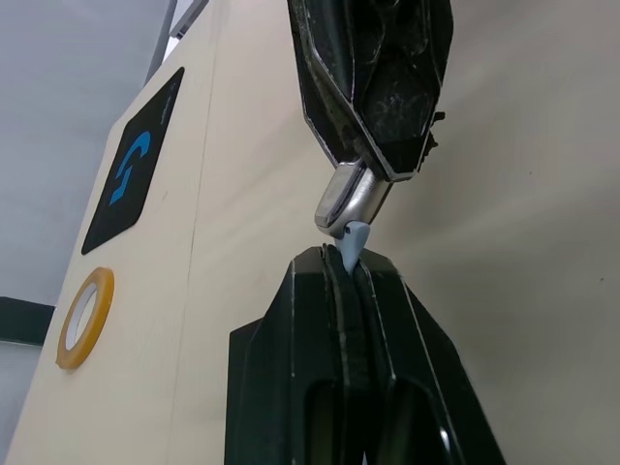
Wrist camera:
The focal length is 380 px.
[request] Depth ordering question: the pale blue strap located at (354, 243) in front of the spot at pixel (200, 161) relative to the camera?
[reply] yes
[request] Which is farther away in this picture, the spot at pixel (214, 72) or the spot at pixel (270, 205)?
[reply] the spot at pixel (214, 72)
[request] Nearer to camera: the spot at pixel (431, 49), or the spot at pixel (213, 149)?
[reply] the spot at pixel (431, 49)
